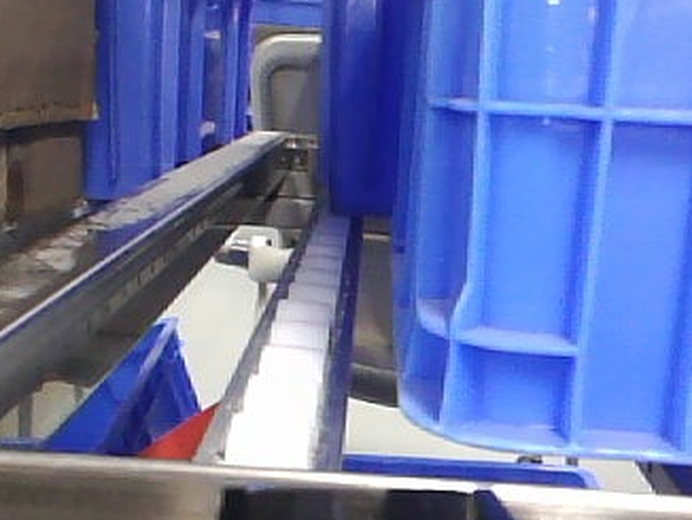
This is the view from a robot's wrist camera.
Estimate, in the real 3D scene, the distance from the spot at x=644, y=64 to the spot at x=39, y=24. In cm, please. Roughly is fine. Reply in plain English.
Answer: In the real scene, the spot at x=644, y=64 and the spot at x=39, y=24 are separated by 38 cm, point to point.
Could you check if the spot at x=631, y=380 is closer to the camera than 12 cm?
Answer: no
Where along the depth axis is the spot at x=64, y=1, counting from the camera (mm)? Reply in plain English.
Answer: The camera is separated from the spot at x=64, y=1 by 585 mm.
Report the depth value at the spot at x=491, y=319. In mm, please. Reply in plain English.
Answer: The spot at x=491, y=319 is at a depth of 263 mm.
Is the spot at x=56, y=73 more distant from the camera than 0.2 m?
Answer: yes
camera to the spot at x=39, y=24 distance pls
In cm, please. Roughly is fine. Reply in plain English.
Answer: The z-distance from the camera to the spot at x=39, y=24 is 54 cm.
